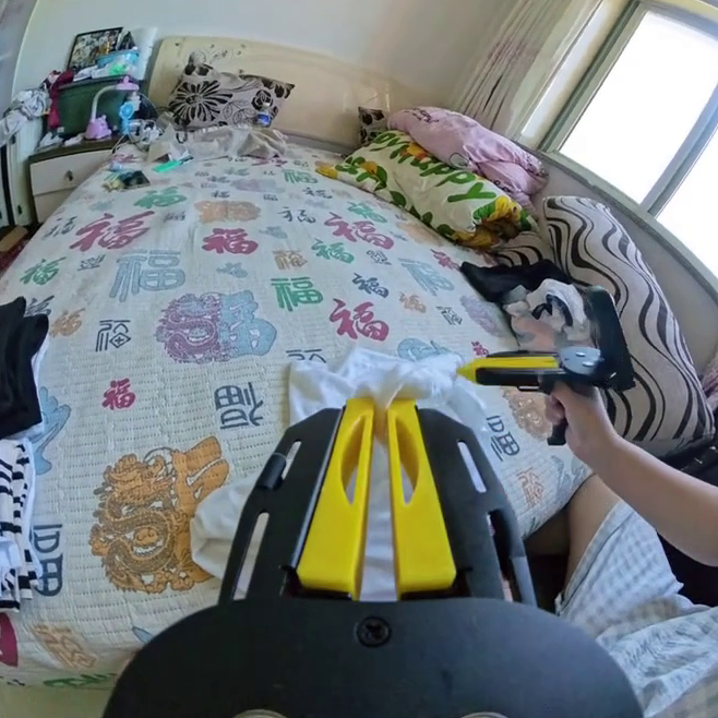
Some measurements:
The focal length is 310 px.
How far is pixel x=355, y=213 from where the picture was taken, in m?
1.012 m.

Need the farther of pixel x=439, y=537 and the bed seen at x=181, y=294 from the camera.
The bed seen at x=181, y=294.

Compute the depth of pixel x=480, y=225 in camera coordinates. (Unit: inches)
45.2 in.

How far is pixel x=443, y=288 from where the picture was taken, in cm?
82.0 cm.

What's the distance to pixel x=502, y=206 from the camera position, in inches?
43.0 in.

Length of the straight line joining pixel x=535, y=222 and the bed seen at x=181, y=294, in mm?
1480 mm.

